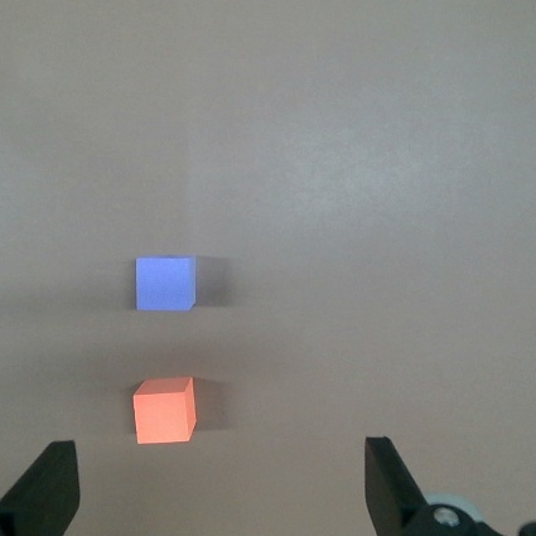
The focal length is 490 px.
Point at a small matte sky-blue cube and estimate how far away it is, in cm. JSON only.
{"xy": [165, 279], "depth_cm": 55.2}
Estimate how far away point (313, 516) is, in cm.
64.8
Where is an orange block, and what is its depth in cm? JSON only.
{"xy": [163, 400], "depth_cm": 57.1}
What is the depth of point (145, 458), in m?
0.644
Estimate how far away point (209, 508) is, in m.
0.651
